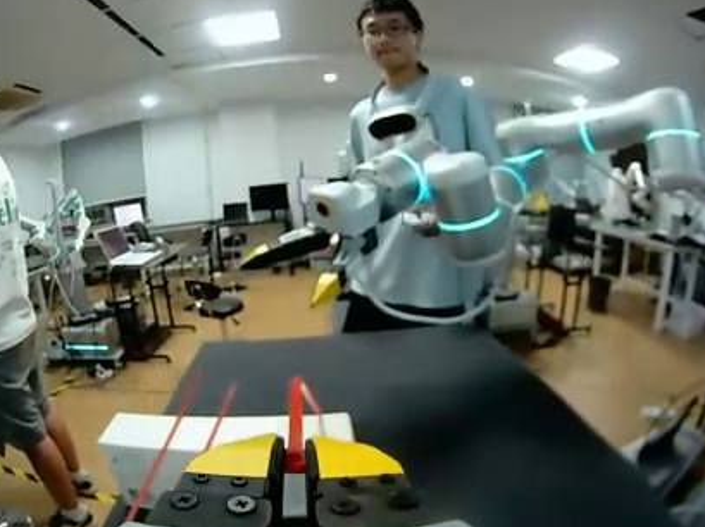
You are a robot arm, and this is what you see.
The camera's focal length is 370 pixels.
1. Depth of the point at (588, 185) from the viewer, in metres? Leave out the unit.
4.67
2. farther from camera: the point at (561, 343) or the point at (214, 190)?
point at (214, 190)
3. What is the distance between the camera and the point at (180, 204), in metres? Leave out the unit.
4.60
